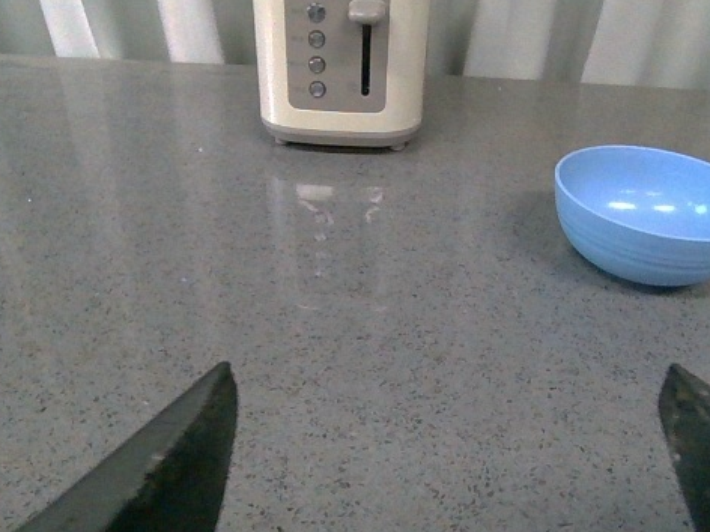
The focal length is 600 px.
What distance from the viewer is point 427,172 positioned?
531 millimetres

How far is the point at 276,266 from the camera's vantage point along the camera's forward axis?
0.401 m

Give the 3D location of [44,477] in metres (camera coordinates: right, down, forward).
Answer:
(-0.132, 0.090, 0.261)

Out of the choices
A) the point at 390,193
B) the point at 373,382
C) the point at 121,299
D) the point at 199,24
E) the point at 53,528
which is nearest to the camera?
the point at 53,528

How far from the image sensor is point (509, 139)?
60.4 cm

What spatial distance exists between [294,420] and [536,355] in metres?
0.136

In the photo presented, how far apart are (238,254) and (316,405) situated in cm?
15.2

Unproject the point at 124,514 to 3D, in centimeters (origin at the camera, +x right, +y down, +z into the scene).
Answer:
(-2.7, 2.9, 7.2)

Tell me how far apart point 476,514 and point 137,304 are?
230 mm

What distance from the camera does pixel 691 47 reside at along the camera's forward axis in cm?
75.1

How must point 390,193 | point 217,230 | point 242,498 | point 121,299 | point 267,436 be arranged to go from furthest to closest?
point 390,193, point 217,230, point 121,299, point 267,436, point 242,498

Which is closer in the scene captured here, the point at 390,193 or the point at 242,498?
the point at 242,498

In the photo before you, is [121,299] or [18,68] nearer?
[121,299]

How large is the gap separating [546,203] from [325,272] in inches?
8.00

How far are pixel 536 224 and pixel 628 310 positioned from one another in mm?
113

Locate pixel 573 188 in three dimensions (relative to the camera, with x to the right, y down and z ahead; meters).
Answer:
(0.157, -0.055, 0.422)

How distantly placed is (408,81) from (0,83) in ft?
1.724

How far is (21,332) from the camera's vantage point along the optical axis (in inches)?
13.47

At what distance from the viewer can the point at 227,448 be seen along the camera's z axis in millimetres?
95

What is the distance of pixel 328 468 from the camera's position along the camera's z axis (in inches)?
10.37

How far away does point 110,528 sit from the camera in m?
0.068

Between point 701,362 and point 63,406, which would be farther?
point 701,362

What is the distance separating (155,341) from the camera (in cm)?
33.5
